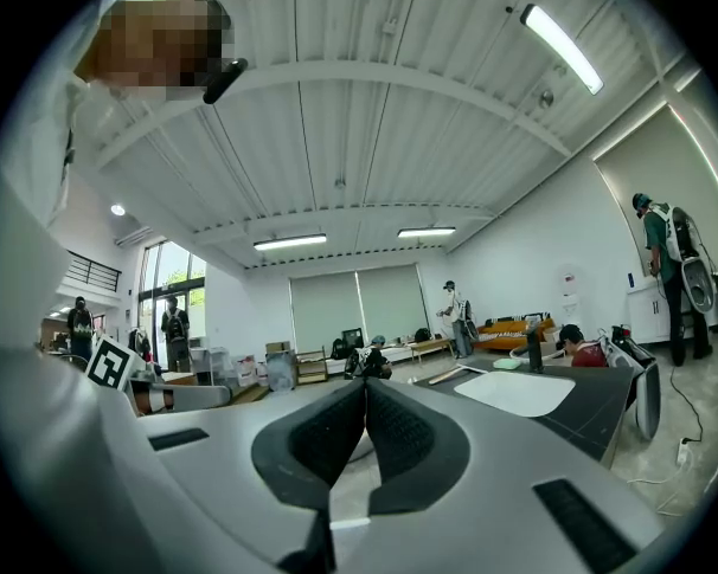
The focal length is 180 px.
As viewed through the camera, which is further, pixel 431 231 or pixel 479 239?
pixel 479 239

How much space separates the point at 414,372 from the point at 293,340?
9.613 ft

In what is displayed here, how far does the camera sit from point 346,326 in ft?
14.850

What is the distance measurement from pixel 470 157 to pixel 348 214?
1929 mm

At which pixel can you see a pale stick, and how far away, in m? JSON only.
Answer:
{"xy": [441, 378], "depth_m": 0.786}

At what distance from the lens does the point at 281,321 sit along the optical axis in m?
4.281

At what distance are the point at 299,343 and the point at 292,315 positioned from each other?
2.438 ft

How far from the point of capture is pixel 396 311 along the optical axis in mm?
4711

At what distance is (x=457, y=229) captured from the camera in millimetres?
3873

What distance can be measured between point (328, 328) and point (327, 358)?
0.745m

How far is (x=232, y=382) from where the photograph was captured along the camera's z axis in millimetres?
3147

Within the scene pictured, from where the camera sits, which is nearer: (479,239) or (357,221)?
(357,221)

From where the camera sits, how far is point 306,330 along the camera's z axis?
14.394ft

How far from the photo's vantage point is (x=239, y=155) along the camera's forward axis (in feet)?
4.669

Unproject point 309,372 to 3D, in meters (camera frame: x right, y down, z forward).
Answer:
(-1.156, 1.981, 3.859)

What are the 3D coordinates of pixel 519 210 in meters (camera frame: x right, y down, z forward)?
(2.980, -1.465, 2.484)

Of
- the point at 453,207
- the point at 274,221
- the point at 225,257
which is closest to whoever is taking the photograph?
the point at 274,221

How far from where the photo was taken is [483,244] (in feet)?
11.641
